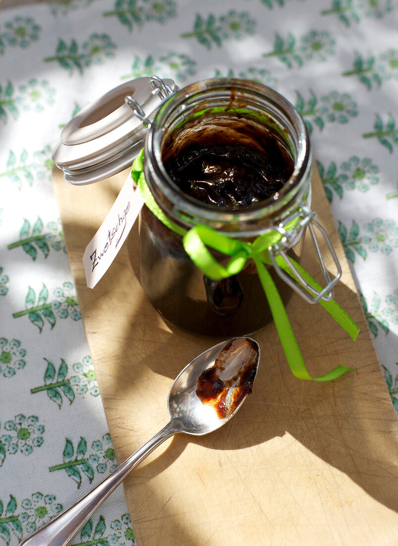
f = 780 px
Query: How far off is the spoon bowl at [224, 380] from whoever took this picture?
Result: 409 mm.
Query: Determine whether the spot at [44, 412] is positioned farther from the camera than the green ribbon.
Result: Yep.
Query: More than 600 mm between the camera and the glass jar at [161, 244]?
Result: Nope.
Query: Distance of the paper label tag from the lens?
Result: 390 mm.
